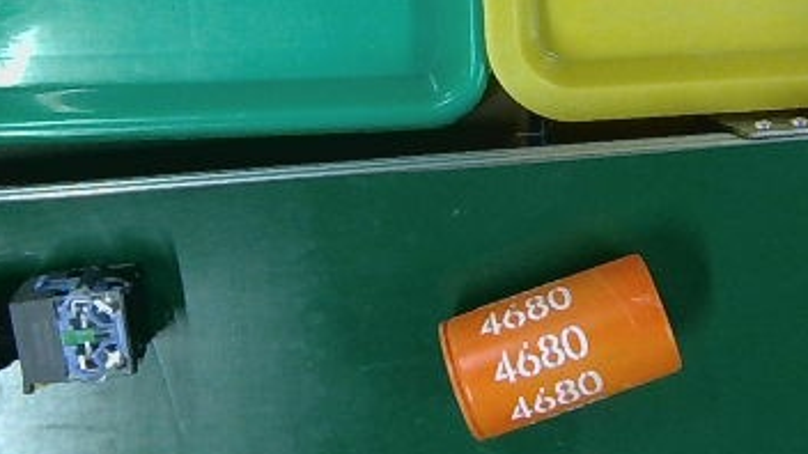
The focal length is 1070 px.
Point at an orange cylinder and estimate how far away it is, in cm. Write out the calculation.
Position in the image: (572, 340)
Edge pixels: (454, 385), (661, 310)
Apparent size = sqrt((661 - 454)^2 + (385 - 310)^2) = 220 px
True size: about 8.1 cm
Distance from the camera = focal length * true size / apparent size = 1070 * 8.1 / 220 = 39.4 cm
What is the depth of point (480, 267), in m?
0.409
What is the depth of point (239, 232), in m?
0.399
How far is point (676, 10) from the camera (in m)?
0.470
